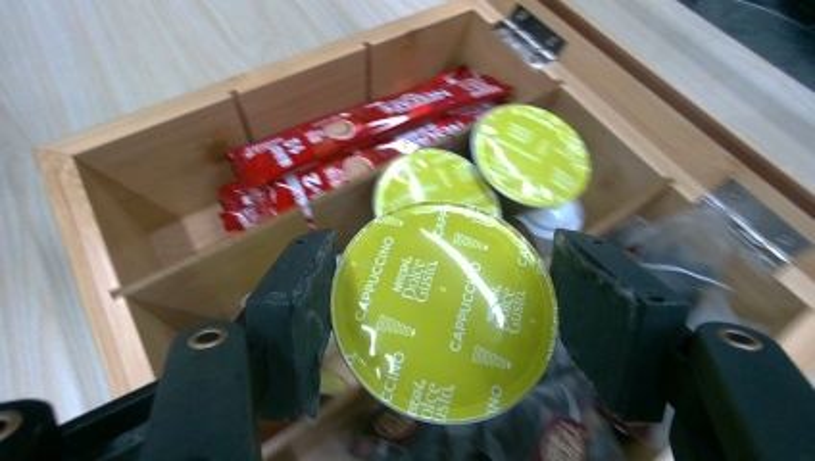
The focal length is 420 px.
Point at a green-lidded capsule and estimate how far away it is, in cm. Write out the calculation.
Location: (443, 312)
Edges: (331, 313), (556, 313)
Size in the image = 556 − 331 = 225 px
True size ≈ 4.5 cm
Distance from the camera = focal length × true size ÷ size in the image = 420 × 4.5 ÷ 225 = 8.4 cm
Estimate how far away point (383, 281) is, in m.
0.085
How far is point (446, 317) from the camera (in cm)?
8.2
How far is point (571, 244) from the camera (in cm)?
8.6
